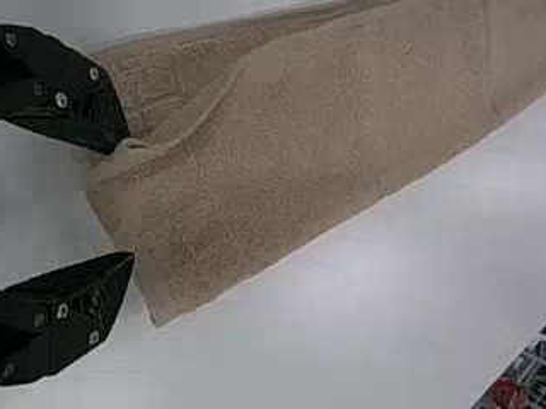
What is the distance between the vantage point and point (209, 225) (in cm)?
24.6

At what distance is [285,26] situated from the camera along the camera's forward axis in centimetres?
26.4

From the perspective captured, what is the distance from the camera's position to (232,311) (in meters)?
0.280

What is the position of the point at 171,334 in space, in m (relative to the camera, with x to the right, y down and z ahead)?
(-0.071, 0.091, 0.255)

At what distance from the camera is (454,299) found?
46.1 centimetres

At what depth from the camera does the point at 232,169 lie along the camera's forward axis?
0.252 meters

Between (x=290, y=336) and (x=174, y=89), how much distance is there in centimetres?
22.0

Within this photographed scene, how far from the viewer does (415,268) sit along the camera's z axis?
0.403 meters

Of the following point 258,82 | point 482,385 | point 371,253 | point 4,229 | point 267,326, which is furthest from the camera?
point 482,385

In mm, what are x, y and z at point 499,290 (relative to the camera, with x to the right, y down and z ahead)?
(316, 121, 524)

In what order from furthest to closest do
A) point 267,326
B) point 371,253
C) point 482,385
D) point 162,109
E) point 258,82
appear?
1. point 482,385
2. point 371,253
3. point 267,326
4. point 258,82
5. point 162,109

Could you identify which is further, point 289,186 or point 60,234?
point 289,186

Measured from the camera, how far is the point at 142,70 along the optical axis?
0.700 feet

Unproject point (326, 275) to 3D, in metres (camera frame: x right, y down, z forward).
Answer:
(0.047, 0.063, 0.331)

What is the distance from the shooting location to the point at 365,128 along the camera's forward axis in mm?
318

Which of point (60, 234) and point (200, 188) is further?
point (200, 188)

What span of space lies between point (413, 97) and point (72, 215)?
11.86 inches

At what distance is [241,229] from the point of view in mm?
260

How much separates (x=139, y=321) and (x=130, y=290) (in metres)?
0.023

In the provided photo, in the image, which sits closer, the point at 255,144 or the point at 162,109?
the point at 162,109

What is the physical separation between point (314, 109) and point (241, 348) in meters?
0.195

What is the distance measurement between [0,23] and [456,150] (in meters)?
0.390

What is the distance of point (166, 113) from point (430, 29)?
268mm
